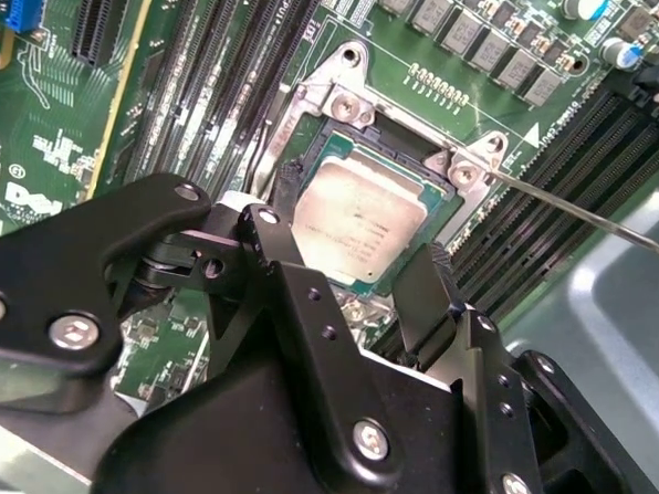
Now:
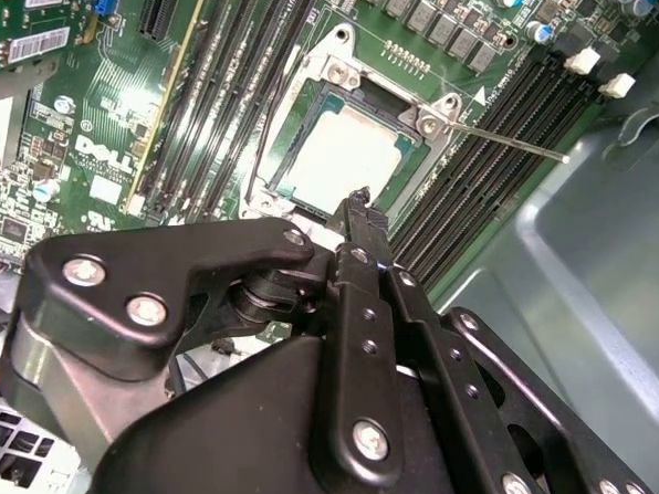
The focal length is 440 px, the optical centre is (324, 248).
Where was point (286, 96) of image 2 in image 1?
[276, 136]
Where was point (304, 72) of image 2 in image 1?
[300, 105]
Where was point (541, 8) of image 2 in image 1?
[626, 20]
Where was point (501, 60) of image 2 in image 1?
[564, 89]
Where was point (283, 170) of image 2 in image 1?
hidden
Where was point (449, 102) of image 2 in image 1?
[491, 143]
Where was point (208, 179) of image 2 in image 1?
hidden
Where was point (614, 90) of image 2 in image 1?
out of view
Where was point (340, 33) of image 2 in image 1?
[348, 54]
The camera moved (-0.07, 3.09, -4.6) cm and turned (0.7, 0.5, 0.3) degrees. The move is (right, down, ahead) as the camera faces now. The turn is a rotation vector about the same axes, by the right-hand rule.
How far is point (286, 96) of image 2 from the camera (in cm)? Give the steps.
Same point in image 1: (276, 136)
Lens distortion: small
Corrected for the turn = (276, 136) rotated by (-0.7, -0.5, -0.3) degrees = (272, 142)
Parallax in y = 142 - 96 = 46 px
Pixels from centre = 142 - 248 = -106 px
Depth = (focal length * move down - pixels from centre * move ahead) / parallax = (440 * 3.09 - (-106) * (-4.6)) / 46 = (1359.6 - 487.6) / 46 = 872 / 46 = 19.0 cm
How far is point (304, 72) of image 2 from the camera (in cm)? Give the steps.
Same point in image 1: (300, 105)
Lens distortion: small
Corrected for the turn = (300, 105) rotated by (-0.7, -0.5, -0.3) degrees = (296, 111)
Parallax in y = 111 - 72 = 39 px
Pixels from centre = 111 - 248 = -137 px
Depth = (focal length * move down - pixels from centre * move ahead) / parallax = (440 * 3.09 - (-137) * (-4.6)) / 39 = (1359.6 - 630.2) / 39 = 729.4 / 39 = 18.7 cm
